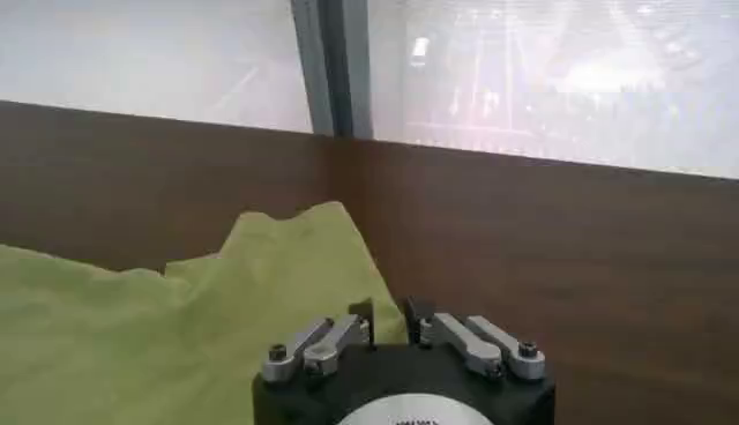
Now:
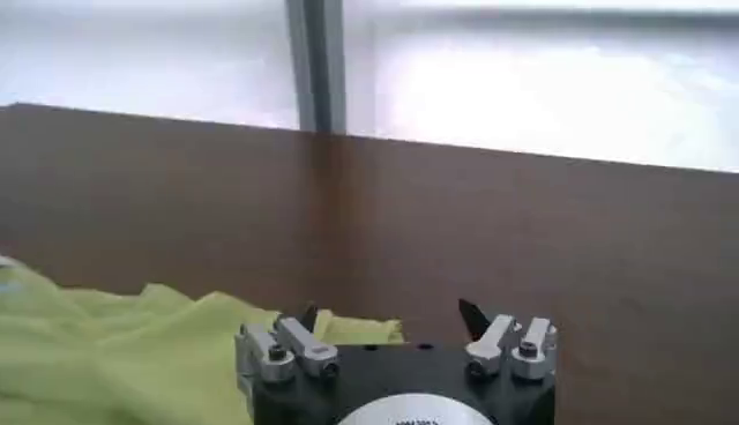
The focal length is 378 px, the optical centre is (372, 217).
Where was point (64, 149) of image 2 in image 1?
[6, 150]
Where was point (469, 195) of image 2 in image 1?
[619, 286]
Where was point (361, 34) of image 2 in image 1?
out of view
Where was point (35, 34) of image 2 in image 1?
out of view
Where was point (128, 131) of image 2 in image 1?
[98, 120]
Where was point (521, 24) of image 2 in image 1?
out of view
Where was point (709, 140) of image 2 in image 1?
out of view
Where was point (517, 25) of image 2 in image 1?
out of view
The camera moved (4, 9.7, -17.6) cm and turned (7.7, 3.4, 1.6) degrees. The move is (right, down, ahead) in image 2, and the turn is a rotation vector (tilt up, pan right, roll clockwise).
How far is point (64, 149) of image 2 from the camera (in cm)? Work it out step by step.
Same point in image 1: (6, 150)
Lens distortion: small
Corrected for the turn = (6, 150) rotated by (-7.7, -3.4, -1.6) degrees = (-36, 210)
Disparity in x = -36 - 64 = -100 px
Pixels from centre = -36 - 372 = -408 px
Depth = (focal length · move right - pixels from centre · move ahead) / disparity = (378 · 4 - (-408) · (-17.6)) / (-100) = (1512 - 7180.8) / (-100) = -5668.8 / (-100) = 56.7 cm
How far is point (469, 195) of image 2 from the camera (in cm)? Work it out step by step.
Same point in image 1: (619, 286)
Lens distortion: small
Corrected for the turn = (619, 286) rotated by (-7.7, -3.4, -1.6) degrees = (598, 330)
Disparity in y = 330 - 195 = 135 px
Pixels from centre = 330 - 217 = 113 px
Depth = (focal length · move down - pixels from centre · move ahead) / disparity = (378 · 9.7 - 113 · (-17.6)) / 135 = (3666.6 - (-1988.8)) / 135 = 5655.4 / 135 = 41.9 cm
